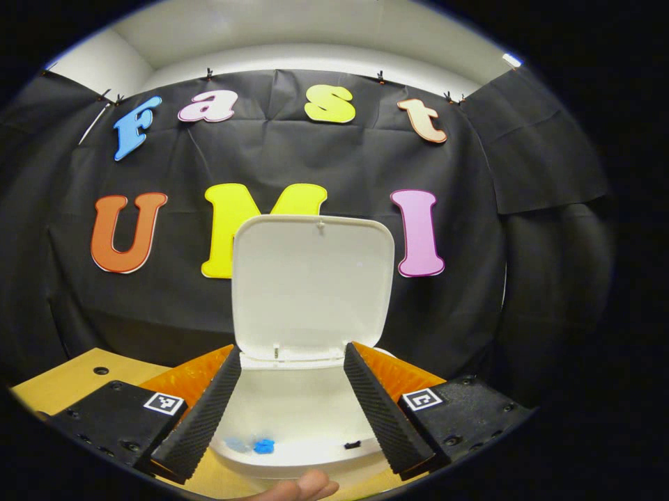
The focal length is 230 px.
- the camera and pixel (270,111) less than 0.35 meters apart? (Y/N)
- N
- Work out how far pixel (435,129) is from pixel (270,111).
- 0.64 meters
- Need depth of pixel (257,202) from the camera.
- 0.55 meters
- How distant is pixel (342,270) from pixel (180,175)?
- 0.58 meters
- Depth of pixel (435,129) from the viewer?
- 0.71 meters
- distance from pixel (257,202) to pixel (201,197)?
- 0.16 meters
- checking depth order, pixel (342,270) or pixel (201,197) nearer the camera?
- pixel (342,270)
- For this image, determine the depth of pixel (118,204).
- 0.42 meters
